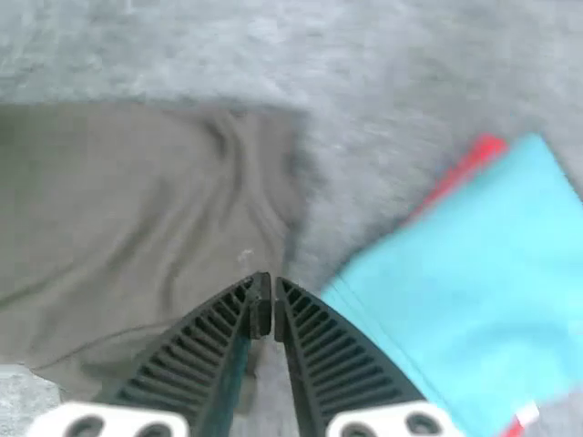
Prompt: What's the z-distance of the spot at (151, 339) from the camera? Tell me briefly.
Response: The camera sees the spot at (151, 339) at a depth of 25.9 cm.

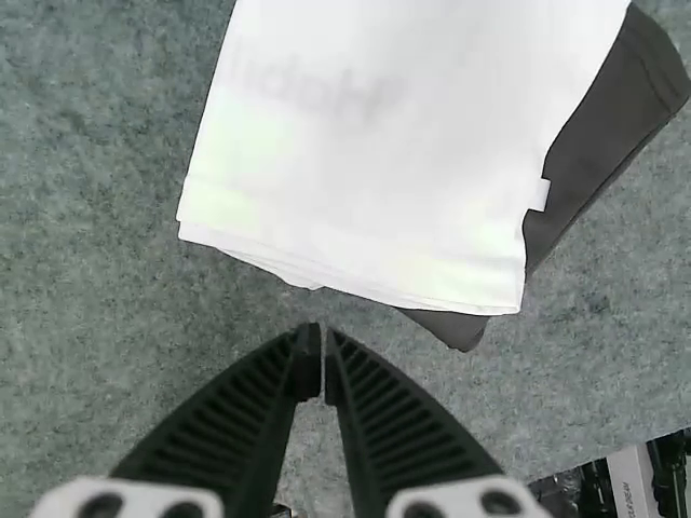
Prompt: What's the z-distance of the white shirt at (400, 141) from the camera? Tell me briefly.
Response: The camera sees the white shirt at (400, 141) at a depth of 19.9 cm.

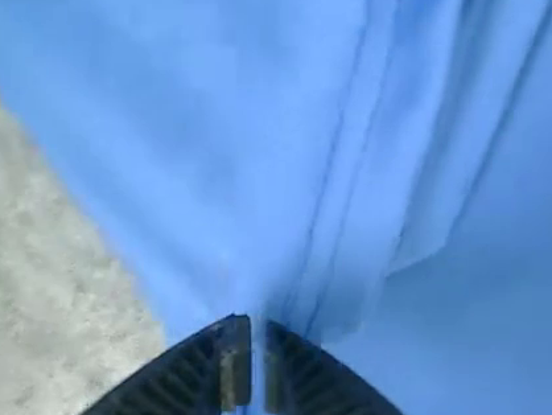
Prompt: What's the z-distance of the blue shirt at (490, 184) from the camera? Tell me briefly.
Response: The camera sees the blue shirt at (490, 184) at a depth of 12.7 cm.

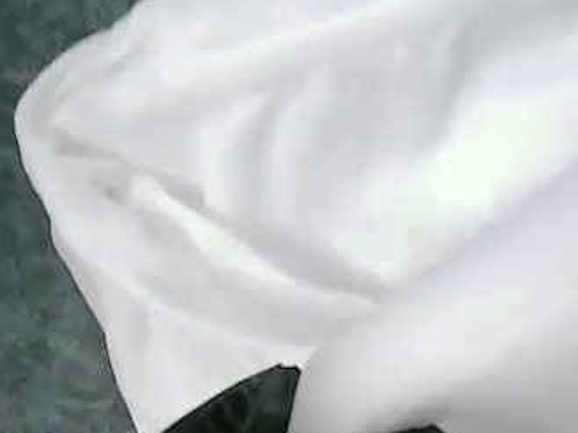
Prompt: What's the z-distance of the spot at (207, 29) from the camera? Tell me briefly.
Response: The camera sees the spot at (207, 29) at a depth of 15.1 cm.

